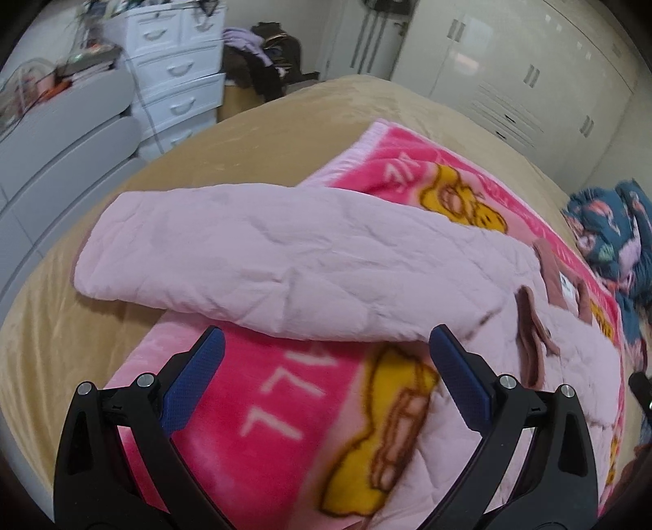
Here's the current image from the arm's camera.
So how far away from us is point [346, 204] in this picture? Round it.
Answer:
About 11 in.
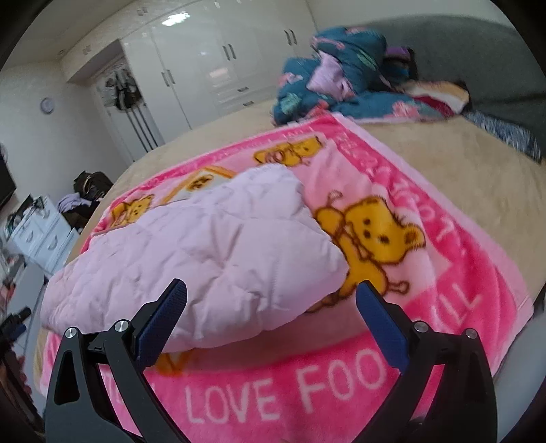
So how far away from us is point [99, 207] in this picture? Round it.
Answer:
About 36 in.
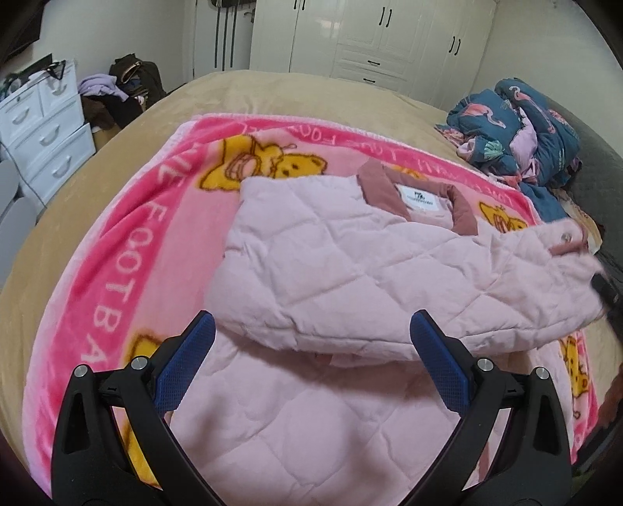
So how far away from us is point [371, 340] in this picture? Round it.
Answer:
About 6 in.
